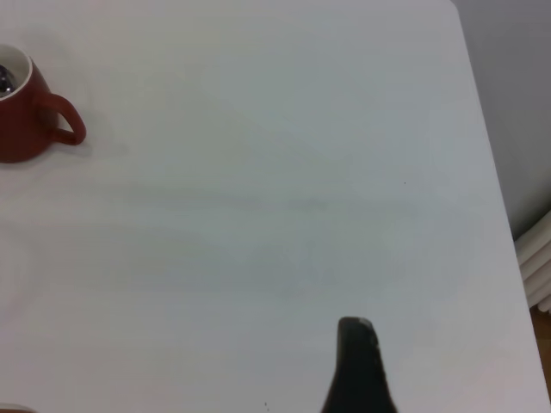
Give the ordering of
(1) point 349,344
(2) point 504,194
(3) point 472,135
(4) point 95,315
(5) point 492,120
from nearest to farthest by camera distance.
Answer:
(1) point 349,344 → (4) point 95,315 → (3) point 472,135 → (5) point 492,120 → (2) point 504,194

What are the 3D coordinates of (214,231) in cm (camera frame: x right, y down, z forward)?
(-5.6, 2.1, 52.1)

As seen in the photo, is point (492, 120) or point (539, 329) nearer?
point (492, 120)

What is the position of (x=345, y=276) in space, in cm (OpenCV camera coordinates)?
(7.3, 6.4, 51.0)

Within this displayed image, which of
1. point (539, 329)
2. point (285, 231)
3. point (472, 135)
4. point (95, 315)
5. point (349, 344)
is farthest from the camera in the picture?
point (539, 329)

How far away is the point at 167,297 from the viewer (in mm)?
484

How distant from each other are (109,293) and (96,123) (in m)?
0.199

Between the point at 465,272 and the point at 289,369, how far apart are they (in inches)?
8.00

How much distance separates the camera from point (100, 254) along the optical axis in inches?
19.64

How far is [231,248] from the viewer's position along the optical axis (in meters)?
0.514

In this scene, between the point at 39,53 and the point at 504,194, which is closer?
the point at 39,53

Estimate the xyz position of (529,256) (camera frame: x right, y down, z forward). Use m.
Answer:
(0.538, 0.096, 1.099)

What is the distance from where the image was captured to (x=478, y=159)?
595 mm

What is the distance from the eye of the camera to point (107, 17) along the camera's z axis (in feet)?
2.143

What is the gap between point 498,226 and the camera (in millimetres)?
554

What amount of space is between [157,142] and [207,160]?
5.8cm

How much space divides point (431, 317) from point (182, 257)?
24.3cm

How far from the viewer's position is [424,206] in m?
0.558

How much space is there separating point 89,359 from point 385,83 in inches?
17.76

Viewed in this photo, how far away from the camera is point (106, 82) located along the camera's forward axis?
1.977 feet

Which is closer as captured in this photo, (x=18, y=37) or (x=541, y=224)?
(x=18, y=37)

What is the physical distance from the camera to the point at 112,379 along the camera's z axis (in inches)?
17.53

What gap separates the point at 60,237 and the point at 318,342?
0.863ft
